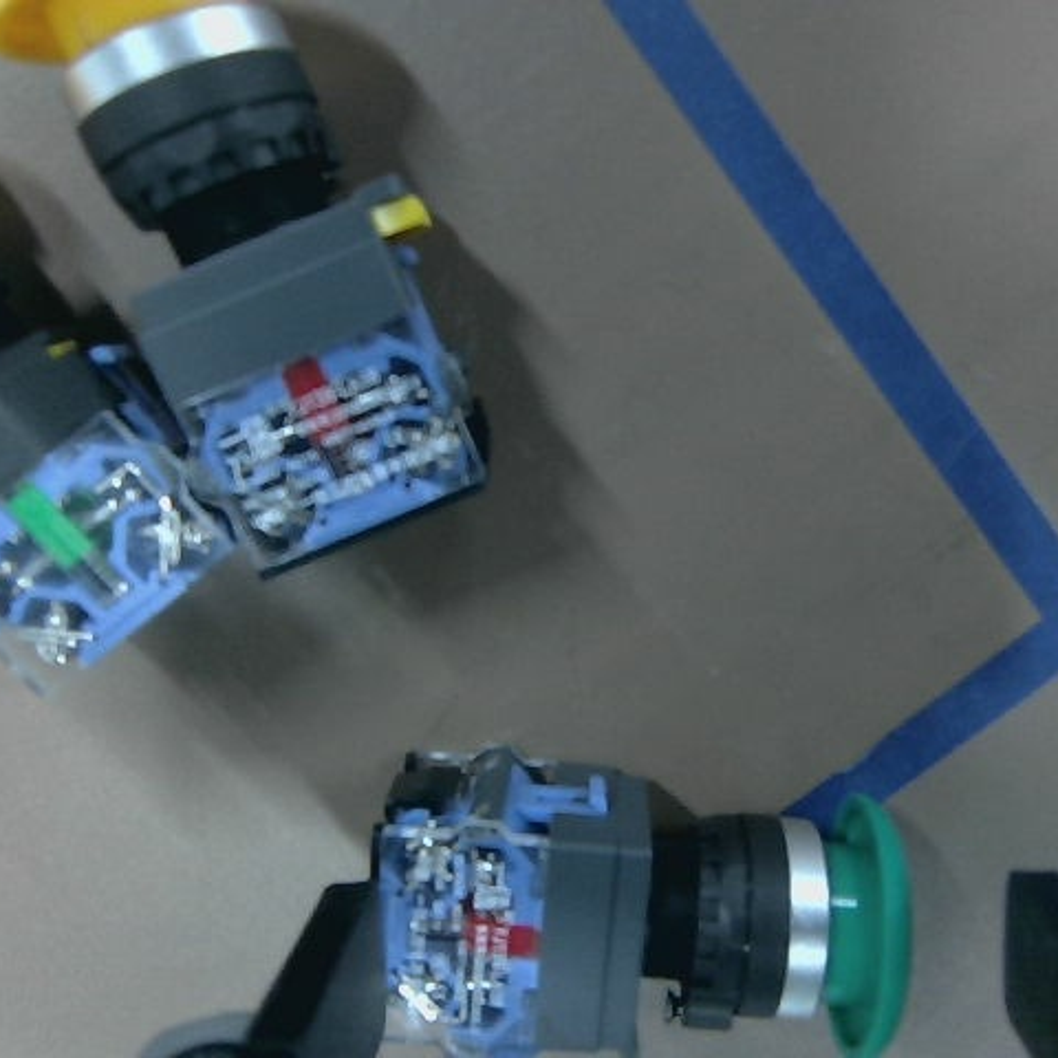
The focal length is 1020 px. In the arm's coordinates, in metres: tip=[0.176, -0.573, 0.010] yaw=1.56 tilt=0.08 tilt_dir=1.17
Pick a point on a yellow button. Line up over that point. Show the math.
Yellow button: pixel (14, 34)
Going straight down, the gripper lands at: (685, 899)
Error right in the picture ≈ -0.081 m
Error up in the picture ≈ 0.124 m
Picture right, in the arm's axes = (cos(yaw), sin(yaw)) = (cos(1.56), sin(1.56)) = (0.011, 1.000)
Picture up, in the arm's axes = (-sin(yaw), cos(yaw)) = (-1.000, 0.011)
Move = error right · picture right + error up · picture up = -0.081 · (0.011, 1.000) + 0.124 · (-1.000, 0.011) = (-0.125, -0.080) m
Goal = tip + move = (0.176, -0.573) + (-0.125, -0.080) = (0.051, -0.653) m
Length of the move = √((-0.125)² + (-0.080)²) = 0.148 m
Already lined up (within 0.02 m)? 0.148 ≥ 0.02, so no
